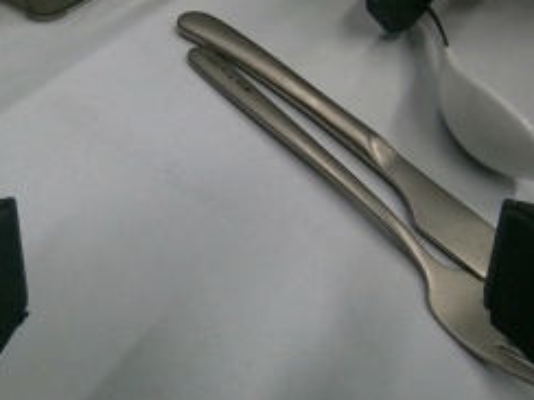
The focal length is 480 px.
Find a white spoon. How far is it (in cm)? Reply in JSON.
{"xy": [493, 132], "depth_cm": 16.2}
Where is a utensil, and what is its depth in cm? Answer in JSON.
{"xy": [451, 287], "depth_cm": 14.1}
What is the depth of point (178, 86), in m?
0.20
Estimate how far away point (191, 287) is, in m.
0.14
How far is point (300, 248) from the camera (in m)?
0.15
